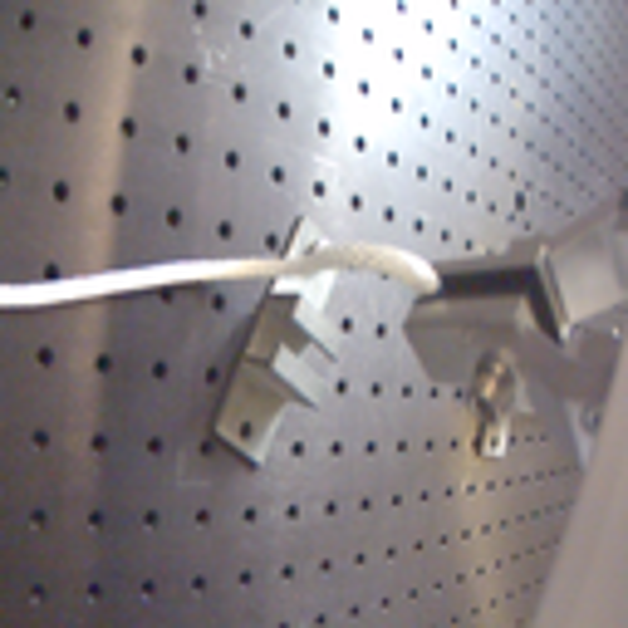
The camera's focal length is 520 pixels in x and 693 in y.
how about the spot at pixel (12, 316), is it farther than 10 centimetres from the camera yes
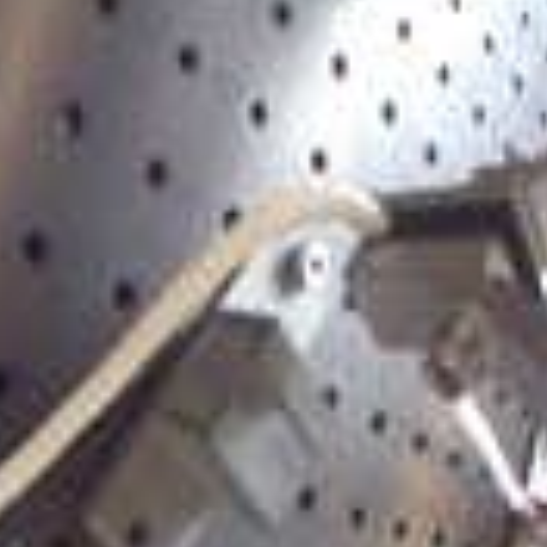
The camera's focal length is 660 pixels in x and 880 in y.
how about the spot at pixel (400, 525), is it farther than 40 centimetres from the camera no
